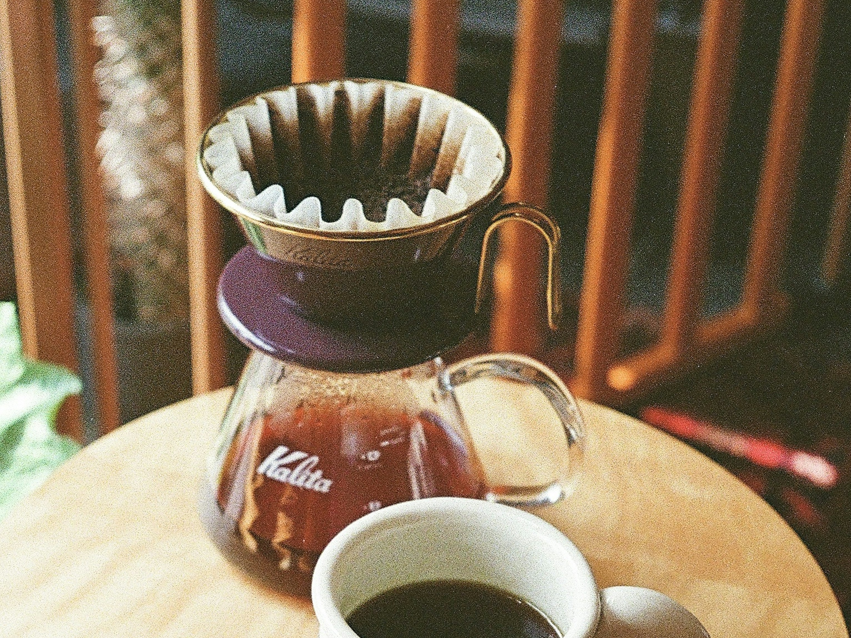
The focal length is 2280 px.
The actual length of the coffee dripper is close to 20.1 centimetres.
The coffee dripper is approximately 13.1 centimetres in width.
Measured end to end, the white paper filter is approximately 11.9 centimetres.
